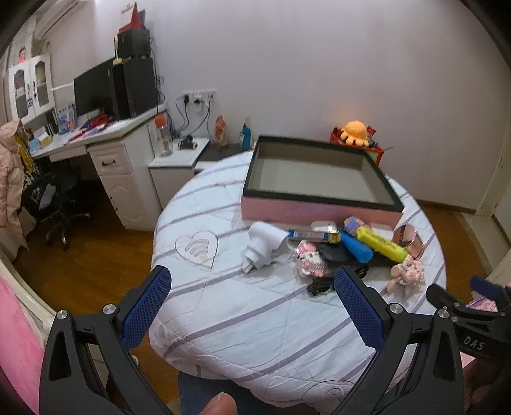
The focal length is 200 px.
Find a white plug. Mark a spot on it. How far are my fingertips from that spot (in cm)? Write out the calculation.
Where the fingertips would meet: at (250, 261), depth ≈ 13.1 cm
White plug: at (263, 242), depth ≈ 23.7 cm
Ahead = object depth - fingertip depth = 23.7 - 13.1 = 10.6 cm
Right of the fingertips ≈ 1.6 cm
Down from the fingertips ≈ 0.5 cm
Straight-line distance = √(ahead² + right² + down²) = √(10.6² + 1.6² + 0.5²) = 10.7 cm
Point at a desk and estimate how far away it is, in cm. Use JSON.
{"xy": [104, 137], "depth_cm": 75.7}
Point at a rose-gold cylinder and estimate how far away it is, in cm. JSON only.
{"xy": [408, 240], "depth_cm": 22.4}
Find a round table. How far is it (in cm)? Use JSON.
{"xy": [255, 313], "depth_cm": 20.2}
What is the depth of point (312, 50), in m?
0.846
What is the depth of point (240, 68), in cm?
97.8
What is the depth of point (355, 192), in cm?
37.6
